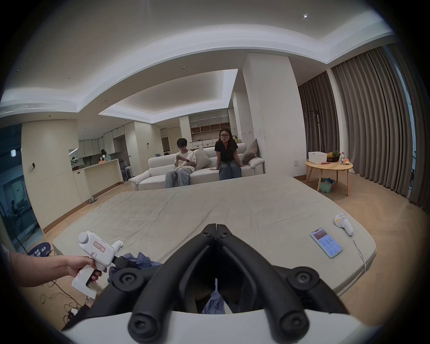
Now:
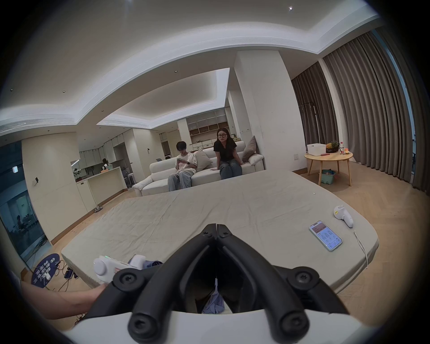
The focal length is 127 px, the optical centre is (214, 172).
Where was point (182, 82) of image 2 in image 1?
[188, 79]
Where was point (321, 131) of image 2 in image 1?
[323, 140]
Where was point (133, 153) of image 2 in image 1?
[132, 147]
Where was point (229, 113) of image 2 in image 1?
[232, 114]
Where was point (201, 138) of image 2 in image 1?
[201, 137]
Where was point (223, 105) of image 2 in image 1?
[227, 106]
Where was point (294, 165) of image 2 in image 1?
[294, 171]
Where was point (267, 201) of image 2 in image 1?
[268, 204]
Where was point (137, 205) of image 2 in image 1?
[134, 199]
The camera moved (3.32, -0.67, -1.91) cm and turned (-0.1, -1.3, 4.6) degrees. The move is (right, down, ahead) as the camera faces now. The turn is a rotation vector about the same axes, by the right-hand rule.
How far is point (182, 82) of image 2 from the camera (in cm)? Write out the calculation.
Match in image 1: (188, 79)
Lens distortion: too large to triangulate
Estimated depth ~ 279.7 cm
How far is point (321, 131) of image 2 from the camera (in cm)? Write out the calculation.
Match in image 1: (323, 140)
Lens distortion: too large to triangulate
Estimated depth ~ 250.4 cm
